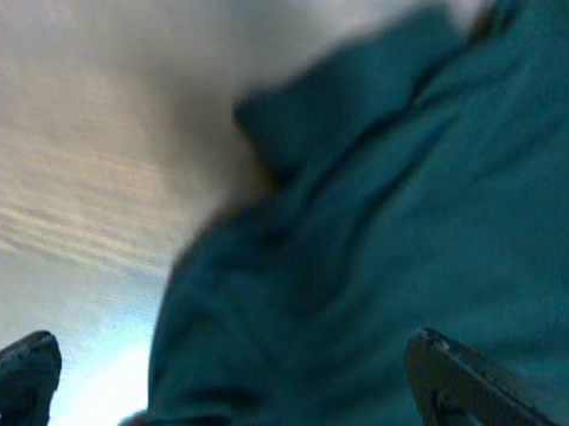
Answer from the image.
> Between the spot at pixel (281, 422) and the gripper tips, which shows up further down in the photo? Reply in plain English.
In the photo, the spot at pixel (281, 422) appears further down.
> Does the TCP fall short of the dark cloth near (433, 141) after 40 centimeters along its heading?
no
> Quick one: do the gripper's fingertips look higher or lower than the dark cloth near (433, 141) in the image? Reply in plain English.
The gripper's fingertips are lower in the image.
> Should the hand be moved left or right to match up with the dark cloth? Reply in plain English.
For the dark cloth, it's right.
